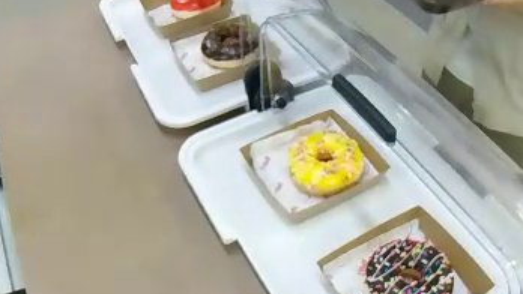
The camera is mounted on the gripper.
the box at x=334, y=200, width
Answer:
145 millimeters
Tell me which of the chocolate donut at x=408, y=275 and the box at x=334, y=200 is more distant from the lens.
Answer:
The box
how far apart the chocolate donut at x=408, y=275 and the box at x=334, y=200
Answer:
138 millimeters
